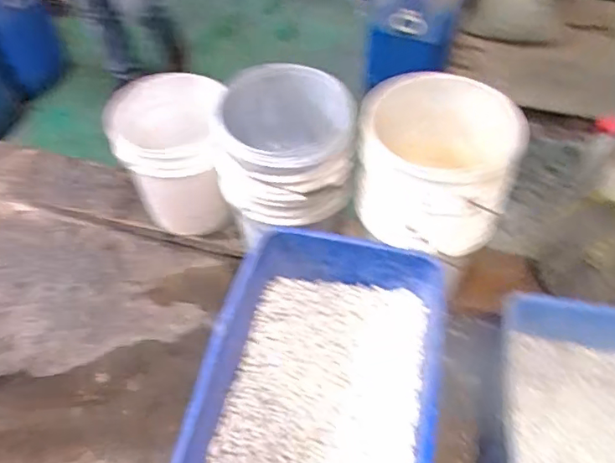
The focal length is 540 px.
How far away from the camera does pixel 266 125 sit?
1399 millimetres

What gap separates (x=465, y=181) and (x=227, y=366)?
0.63 metres

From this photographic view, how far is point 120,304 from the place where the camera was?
1.52m

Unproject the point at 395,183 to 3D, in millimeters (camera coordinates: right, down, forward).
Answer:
(187, -103, 1150)

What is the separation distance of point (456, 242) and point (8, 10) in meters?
2.01

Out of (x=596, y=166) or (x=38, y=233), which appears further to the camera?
(x=38, y=233)

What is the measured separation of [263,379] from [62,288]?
2.301 ft

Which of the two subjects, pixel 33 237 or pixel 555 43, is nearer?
pixel 33 237

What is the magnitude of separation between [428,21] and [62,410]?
71.05 inches

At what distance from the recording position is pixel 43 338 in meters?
1.45

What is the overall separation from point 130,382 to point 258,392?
387 mm

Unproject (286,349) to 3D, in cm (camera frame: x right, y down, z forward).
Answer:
(-5.2, 28.6, 130.7)

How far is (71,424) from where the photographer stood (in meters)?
1.33

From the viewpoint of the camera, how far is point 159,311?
1.52 metres

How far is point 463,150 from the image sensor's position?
1.38m

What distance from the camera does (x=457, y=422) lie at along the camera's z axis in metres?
1.38

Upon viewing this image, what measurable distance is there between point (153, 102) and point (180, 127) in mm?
110

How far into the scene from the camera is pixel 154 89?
156.7cm

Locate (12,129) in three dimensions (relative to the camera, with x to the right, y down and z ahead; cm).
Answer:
(-122.8, -42.4, 224.4)

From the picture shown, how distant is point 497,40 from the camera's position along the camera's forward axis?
8.333 feet

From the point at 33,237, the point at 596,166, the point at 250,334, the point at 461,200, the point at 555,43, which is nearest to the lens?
the point at 461,200

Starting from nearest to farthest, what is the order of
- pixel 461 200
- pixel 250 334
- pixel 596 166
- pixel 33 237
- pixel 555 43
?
pixel 461 200 → pixel 250 334 → pixel 596 166 → pixel 33 237 → pixel 555 43

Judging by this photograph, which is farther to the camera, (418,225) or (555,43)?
(555,43)
